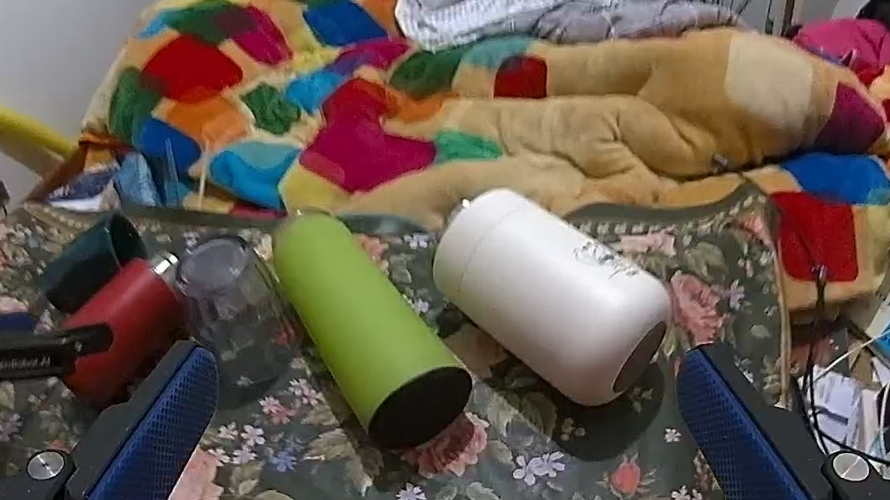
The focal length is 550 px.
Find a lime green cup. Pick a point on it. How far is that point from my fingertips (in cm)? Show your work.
Where the fingertips would meet: pixel (446, 347), depth ≈ 12.9 cm
Lime green cup: pixel (371, 338), depth ≈ 29.4 cm
Ahead = object depth − fingertip depth = 29.4 − 12.9 = 16.5 cm
Right of the fingertips ≈ -4.0 cm
Down from the fingertips ≈ 4.2 cm
Distance = √(ahead² + right² + down²) = √(16.5² + (-4.0)² + 4.2²) = 17.5 cm
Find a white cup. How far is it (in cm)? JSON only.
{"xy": [548, 293], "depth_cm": 28.9}
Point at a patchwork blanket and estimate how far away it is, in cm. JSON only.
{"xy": [371, 107], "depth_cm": 77.4}
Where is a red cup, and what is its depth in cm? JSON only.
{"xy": [122, 329], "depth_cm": 33.0}
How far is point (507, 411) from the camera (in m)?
0.32
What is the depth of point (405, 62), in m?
0.91
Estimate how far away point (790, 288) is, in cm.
49.6
